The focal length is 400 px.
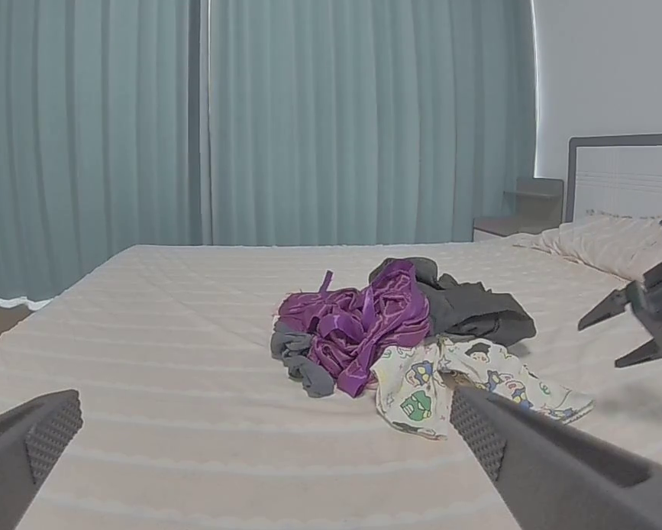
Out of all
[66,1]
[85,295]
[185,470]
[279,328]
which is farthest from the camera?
[66,1]

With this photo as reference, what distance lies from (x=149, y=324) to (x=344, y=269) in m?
0.648

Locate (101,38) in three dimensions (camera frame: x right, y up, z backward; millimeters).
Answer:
(-1083, 1068, -1480)

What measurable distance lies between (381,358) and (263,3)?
170.7 centimetres

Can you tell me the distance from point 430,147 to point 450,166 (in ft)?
0.487

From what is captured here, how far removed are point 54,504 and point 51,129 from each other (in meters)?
1.890

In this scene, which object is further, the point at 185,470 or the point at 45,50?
the point at 45,50

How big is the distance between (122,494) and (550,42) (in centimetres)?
233.3

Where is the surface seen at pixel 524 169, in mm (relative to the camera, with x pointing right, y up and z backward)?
(1057, 483, -2018)

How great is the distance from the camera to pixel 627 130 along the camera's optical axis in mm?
1380

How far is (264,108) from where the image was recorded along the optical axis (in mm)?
1703

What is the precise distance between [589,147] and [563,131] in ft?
0.729

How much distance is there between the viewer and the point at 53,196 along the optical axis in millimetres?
1656

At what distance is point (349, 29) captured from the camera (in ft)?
5.469

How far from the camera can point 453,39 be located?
5.789ft

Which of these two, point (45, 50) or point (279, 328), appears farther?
point (45, 50)

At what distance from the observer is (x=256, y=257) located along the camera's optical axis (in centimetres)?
135.9

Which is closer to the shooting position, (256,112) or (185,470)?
(185,470)

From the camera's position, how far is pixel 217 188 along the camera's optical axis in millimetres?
1751

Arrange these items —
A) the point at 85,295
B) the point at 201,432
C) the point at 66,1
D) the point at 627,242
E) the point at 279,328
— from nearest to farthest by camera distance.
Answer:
the point at 201,432
the point at 279,328
the point at 85,295
the point at 627,242
the point at 66,1

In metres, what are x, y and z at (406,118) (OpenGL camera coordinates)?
(0.379, 0.692, -1.828)

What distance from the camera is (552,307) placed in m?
0.910

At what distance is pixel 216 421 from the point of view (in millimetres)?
500
